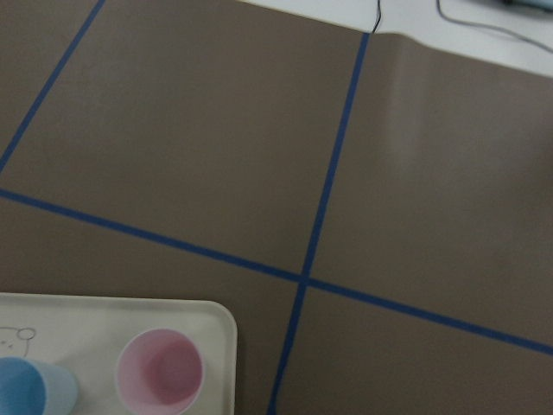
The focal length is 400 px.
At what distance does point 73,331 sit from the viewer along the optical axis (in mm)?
435

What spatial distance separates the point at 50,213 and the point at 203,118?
22.6cm

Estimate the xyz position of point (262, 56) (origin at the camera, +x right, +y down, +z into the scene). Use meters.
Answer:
(-0.022, -0.228, 0.598)

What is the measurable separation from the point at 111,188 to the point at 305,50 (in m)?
0.35

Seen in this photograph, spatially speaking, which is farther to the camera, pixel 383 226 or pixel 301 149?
pixel 301 149

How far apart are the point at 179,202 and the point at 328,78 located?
0.932 feet

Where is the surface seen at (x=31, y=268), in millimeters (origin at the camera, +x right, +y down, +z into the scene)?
(-282, 67, 461)

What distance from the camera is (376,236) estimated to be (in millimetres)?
499

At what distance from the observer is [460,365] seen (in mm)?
445

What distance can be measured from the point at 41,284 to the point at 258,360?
0.26 metres

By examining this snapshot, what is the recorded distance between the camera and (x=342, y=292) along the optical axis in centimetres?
47.0

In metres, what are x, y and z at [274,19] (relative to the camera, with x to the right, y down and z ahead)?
(-0.004, -0.298, 0.628)

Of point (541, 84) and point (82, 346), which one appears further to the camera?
point (541, 84)

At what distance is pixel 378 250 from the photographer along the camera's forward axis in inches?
19.37

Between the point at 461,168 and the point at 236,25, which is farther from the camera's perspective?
the point at 236,25

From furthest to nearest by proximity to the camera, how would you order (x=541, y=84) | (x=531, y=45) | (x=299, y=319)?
(x=531, y=45) → (x=541, y=84) → (x=299, y=319)

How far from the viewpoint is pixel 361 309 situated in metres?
0.46

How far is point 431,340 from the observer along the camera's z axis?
1.491ft

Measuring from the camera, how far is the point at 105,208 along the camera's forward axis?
0.49 m

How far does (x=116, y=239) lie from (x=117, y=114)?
0.18m

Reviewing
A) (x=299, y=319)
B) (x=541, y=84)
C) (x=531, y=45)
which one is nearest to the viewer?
(x=299, y=319)

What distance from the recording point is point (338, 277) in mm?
477

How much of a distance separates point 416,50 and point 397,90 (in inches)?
3.61
